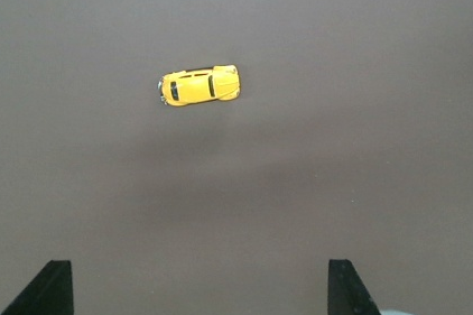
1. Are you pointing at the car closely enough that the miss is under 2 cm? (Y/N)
N.
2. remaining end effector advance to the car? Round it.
About 42 cm.
